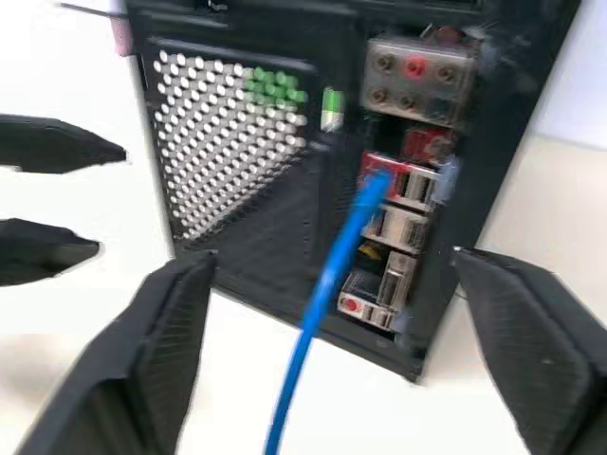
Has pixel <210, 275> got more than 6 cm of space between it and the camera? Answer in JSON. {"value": true}
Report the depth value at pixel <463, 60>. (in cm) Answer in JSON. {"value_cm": 12.6}
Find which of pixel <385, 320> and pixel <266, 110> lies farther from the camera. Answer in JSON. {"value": "pixel <385, 320>"}
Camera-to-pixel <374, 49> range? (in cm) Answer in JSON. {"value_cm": 13.7}
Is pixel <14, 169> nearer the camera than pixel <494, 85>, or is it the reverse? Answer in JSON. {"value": "pixel <494, 85>"}
